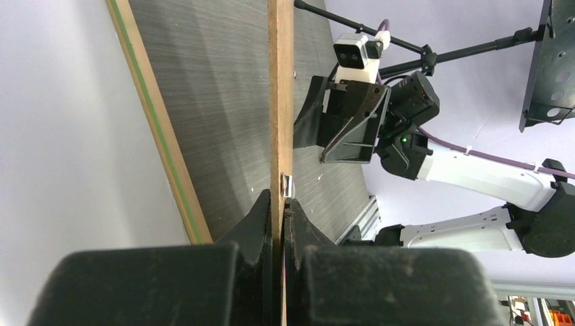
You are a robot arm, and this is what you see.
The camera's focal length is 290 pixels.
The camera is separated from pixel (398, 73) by 0.68 m.
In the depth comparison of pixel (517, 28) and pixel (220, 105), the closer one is pixel (220, 105).
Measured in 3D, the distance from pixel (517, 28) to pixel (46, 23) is 0.92 m.
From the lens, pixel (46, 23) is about 0.26 m away.
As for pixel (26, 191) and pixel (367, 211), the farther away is pixel (367, 211).
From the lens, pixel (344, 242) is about 0.69 m away.
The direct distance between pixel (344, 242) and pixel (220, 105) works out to 0.45 m.
